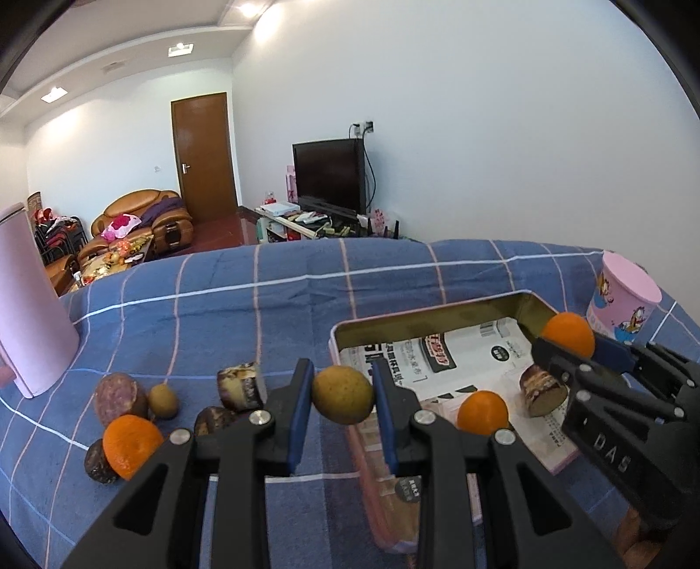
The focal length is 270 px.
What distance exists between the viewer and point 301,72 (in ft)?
5.226

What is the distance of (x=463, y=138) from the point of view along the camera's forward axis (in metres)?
0.927

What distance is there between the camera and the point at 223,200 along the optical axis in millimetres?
3750

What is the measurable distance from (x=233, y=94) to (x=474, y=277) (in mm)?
4482

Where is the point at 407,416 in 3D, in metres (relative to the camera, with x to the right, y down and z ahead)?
(0.021, 0.038, 0.079)

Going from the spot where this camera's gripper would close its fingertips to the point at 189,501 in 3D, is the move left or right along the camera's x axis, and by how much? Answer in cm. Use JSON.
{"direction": "left", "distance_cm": 3.8}

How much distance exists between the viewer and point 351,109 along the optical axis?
138.1 cm

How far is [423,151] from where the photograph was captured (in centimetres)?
112.3

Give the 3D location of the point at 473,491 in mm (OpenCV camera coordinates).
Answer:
(74, 109, 109)

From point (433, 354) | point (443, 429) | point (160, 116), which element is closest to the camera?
point (443, 429)

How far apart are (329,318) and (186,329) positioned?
0.475 ft

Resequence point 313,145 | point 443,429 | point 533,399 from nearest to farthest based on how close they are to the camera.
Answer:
1. point 443,429
2. point 533,399
3. point 313,145

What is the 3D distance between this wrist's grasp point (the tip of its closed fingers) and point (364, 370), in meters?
0.075

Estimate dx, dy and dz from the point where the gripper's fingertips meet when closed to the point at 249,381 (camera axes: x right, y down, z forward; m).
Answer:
(-0.062, 0.020, 0.037)

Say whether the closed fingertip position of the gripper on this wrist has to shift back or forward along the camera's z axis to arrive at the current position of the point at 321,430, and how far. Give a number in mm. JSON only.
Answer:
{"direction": "forward", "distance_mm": 34}

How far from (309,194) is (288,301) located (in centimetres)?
178.1

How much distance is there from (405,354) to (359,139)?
1389 millimetres

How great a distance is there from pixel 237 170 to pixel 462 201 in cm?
371.7

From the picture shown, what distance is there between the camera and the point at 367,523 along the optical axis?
0.357 feet

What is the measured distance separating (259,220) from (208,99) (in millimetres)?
2697

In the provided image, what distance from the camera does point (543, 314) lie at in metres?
0.201

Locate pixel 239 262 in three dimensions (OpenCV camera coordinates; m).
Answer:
(-0.106, -0.038, 0.259)

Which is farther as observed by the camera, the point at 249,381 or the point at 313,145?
the point at 313,145

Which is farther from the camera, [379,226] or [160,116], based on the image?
[160,116]

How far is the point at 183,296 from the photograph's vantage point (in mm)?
242

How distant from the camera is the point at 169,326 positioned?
0.235m

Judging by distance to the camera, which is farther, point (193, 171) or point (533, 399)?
point (193, 171)
